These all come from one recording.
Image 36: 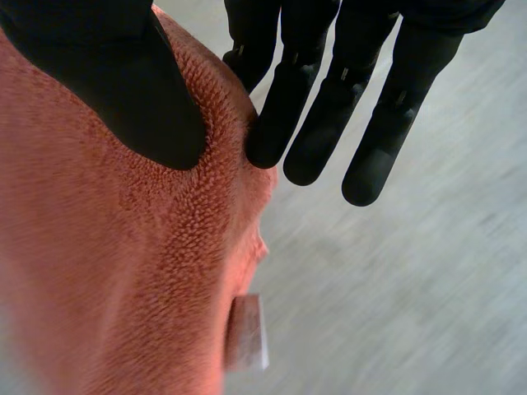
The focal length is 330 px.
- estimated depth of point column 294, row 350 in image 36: 0.49 meters
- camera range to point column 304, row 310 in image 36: 0.51 meters
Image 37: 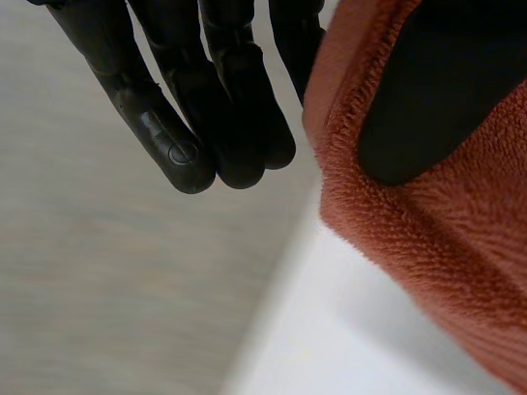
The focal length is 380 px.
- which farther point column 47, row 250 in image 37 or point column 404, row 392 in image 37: point column 47, row 250 in image 37
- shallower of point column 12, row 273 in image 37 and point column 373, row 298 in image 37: point column 373, row 298 in image 37
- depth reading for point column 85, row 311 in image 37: 0.45 meters
